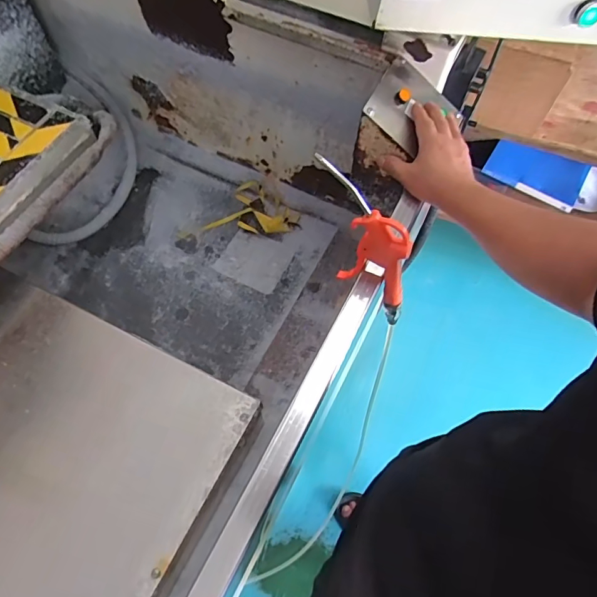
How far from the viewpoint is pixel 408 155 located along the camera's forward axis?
0.612m

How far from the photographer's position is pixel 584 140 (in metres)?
1.151

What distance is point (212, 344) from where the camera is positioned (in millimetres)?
861

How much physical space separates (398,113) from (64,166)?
21.25 inches

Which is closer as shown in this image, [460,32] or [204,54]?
[460,32]

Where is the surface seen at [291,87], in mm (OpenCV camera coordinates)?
(-12, -357, 785)

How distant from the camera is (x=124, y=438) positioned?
63.2 cm

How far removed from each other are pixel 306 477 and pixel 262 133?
92.6 centimetres

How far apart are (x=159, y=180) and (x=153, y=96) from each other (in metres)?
0.173

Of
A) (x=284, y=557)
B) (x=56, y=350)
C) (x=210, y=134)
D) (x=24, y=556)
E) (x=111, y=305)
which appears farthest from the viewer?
(x=284, y=557)

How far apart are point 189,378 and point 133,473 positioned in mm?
146

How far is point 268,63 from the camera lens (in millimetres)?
760

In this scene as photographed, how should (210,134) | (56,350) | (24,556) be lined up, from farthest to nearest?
(210,134) → (56,350) → (24,556)

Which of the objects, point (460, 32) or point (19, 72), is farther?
point (19, 72)

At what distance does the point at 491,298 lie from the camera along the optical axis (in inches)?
57.85

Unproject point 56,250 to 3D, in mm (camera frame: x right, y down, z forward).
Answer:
(-500, -98, 951)

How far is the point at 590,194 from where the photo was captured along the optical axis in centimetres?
147.3

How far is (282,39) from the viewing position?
69.7 cm

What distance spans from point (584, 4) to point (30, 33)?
924mm

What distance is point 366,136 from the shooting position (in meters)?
0.621

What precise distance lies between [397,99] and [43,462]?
2.250ft

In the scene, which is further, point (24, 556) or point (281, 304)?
point (281, 304)

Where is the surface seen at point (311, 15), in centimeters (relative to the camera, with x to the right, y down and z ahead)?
(3.8, -82.4, 135.8)
